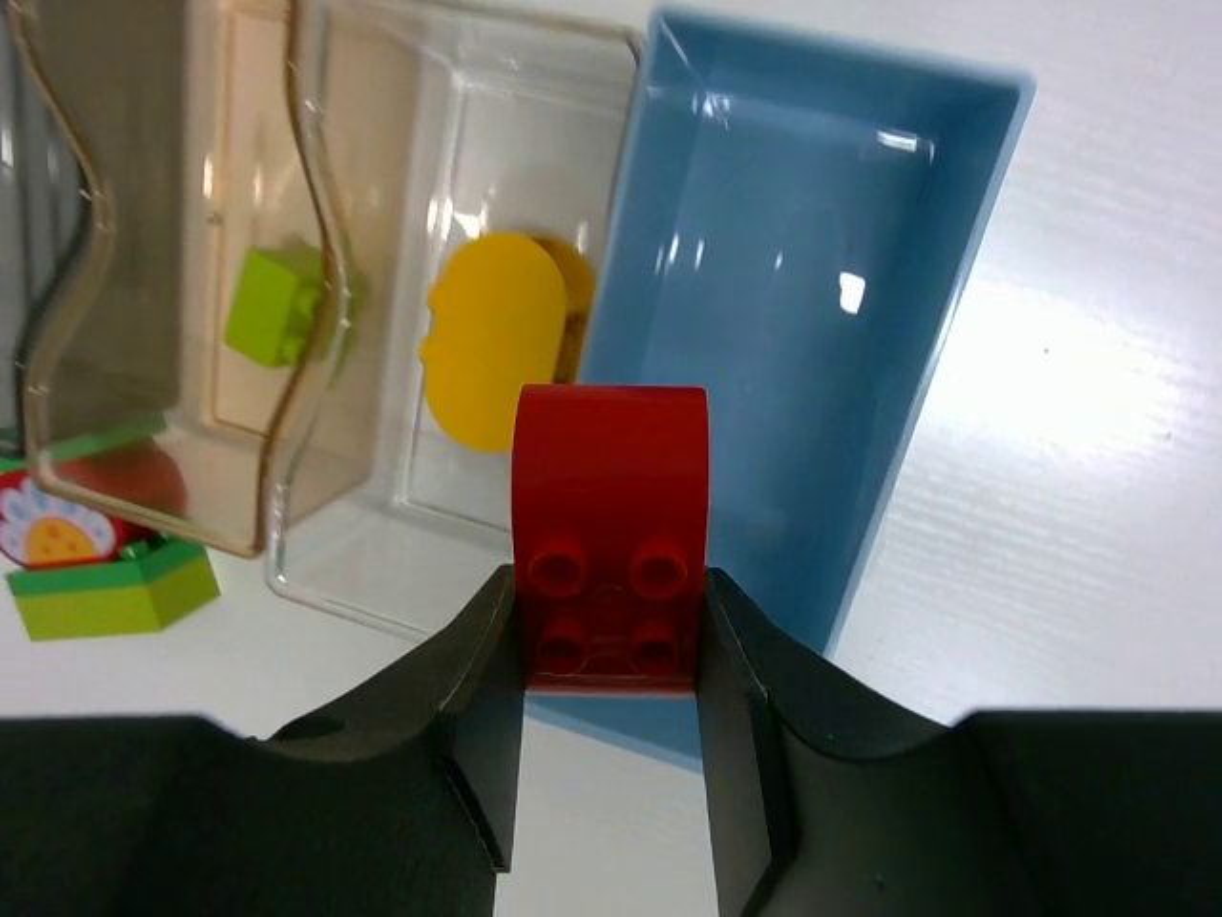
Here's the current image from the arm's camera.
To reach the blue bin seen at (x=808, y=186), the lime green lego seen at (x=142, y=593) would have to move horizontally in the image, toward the right.
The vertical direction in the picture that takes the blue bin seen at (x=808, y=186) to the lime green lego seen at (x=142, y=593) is down.
